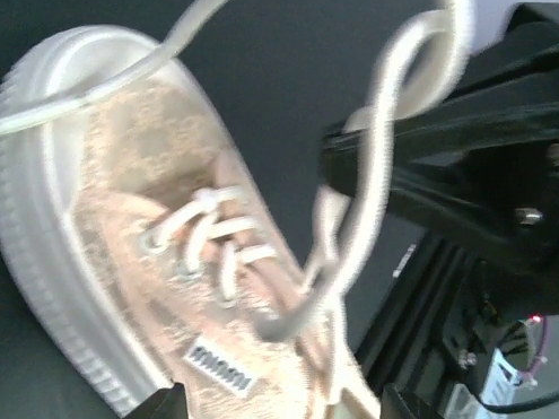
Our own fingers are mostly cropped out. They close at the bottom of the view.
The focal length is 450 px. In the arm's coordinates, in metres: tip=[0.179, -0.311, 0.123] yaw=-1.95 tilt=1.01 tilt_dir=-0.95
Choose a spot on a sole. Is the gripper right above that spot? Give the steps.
Sole: pixel (37, 239)
Where the gripper would land: (100, 414)
Offset right in the image ≈ -0.040 m
Offset up in the image ≈ 0.055 m
Image right, in the arm's axes = (cos(yaw), sin(yaw)) = (cos(-1.95), sin(-1.95)) = (-0.370, -0.929)
Image up, in the arm's axes = (-sin(yaw), cos(yaw)) = (0.929, -0.370)
Move = offset right * image right + offset up * image up = -0.040 * (-0.370, -0.929) + 0.055 * (0.929, -0.370) = (0.066, 0.017) m
Target = tip + move = (0.179, -0.311) + (0.066, 0.017) = (0.245, -0.294) m
Length of the move = sqrt(0.066^2 + 0.017^2) = 0.068 m
Lined up (within 0.02 m)? 0.068 >= 0.02, so no
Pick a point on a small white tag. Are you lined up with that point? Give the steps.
Small white tag: pixel (203, 355)
Where the gripper would land: (100, 414)
Offset right in the image ≈ 0.013 m
Offset up in the image ≈ 0.019 m
Image right, in the arm's axes = (cos(yaw), sin(yaw)) = (cos(-1.95), sin(-1.95)) = (-0.370, -0.929)
Image up, in the arm's axes = (-sin(yaw), cos(yaw)) = (0.929, -0.370)
Move = offset right * image right + offset up * image up = 0.013 * (-0.370, -0.929) + 0.019 * (0.929, -0.370) = (0.013, -0.019) m
Target = tip + move = (0.179, -0.311) + (0.013, -0.019) = (0.192, -0.330) m
Length of the move = sqrt(0.013^2 + (-0.019)^2) = 0.023 m
Lined up (within 0.02 m)? 0.023 >= 0.02, so no
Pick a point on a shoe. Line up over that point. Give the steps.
Shoe: pixel (148, 255)
Where the gripper would land: (100, 414)
Offset right in the image ≈ -0.009 m (as if seen from straight overhead; perspective puts the point's pixel right of the landing spot)
Offset up in the image ≈ 0.051 m
Image right, in the arm's axes = (cos(yaw), sin(yaw)) = (cos(-1.95), sin(-1.95)) = (-0.370, -0.929)
Image up, in the arm's axes = (-sin(yaw), cos(yaw)) = (0.929, -0.370)
Move = offset right * image right + offset up * image up = -0.009 * (-0.370, -0.929) + 0.051 * (0.929, -0.370) = (0.051, -0.011) m
Target = tip + move = (0.179, -0.311) + (0.051, -0.011) = (0.230, -0.322) m
Length of the move = sqrt(0.051^2 + (-0.011)^2) = 0.052 m
Lined up to begin with (within 0.02 m)? 0.052 >= 0.02, so no
